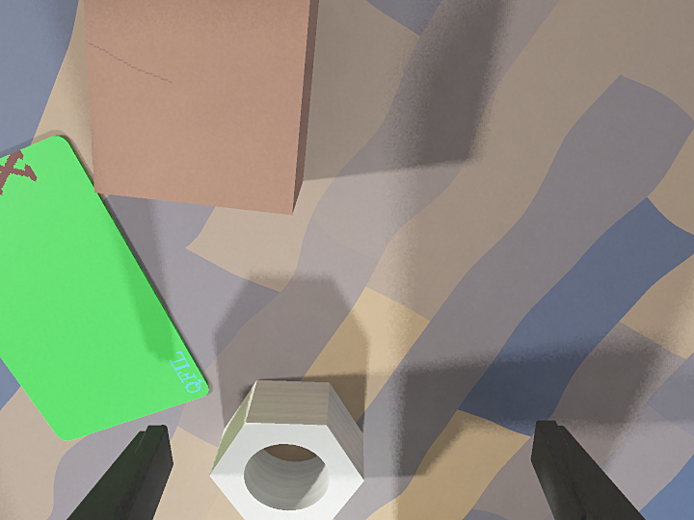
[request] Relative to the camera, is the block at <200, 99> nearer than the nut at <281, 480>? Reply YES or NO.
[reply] YES
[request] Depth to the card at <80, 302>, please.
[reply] 0.167 m
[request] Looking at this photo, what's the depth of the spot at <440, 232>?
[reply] 0.158 m
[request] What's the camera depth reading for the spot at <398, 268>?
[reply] 0.163 m
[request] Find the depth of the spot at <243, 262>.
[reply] 0.163 m
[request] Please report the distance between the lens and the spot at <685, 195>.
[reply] 0.154 m
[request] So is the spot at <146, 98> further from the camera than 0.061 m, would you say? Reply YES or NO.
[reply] YES
